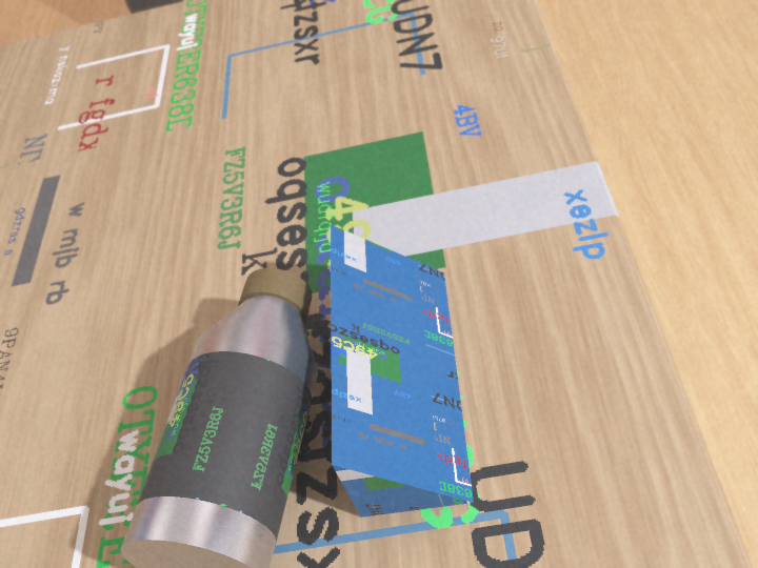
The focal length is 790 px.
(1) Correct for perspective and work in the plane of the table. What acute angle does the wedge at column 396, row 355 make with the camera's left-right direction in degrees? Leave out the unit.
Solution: 87
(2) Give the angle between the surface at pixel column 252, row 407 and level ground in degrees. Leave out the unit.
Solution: 34
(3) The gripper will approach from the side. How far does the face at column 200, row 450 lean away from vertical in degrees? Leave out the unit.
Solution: 85
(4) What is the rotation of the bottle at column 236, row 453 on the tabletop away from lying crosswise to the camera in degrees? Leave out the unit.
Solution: 80
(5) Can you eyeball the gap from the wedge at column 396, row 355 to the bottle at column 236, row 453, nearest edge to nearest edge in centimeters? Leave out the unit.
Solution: 1.1
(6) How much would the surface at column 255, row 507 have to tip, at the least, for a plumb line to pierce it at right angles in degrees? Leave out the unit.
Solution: 61
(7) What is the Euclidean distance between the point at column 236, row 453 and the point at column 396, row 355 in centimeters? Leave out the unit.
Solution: 7.7
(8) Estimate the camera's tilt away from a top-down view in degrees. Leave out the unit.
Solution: 41
